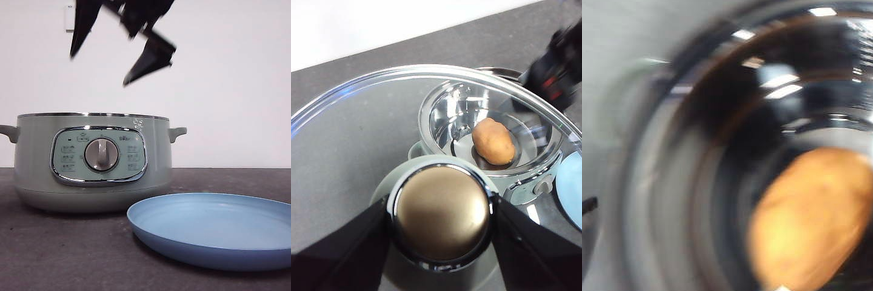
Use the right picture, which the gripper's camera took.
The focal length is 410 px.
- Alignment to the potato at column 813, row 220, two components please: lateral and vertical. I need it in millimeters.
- right 37 mm / down 52 mm
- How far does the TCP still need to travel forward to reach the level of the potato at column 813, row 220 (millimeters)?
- 71 mm
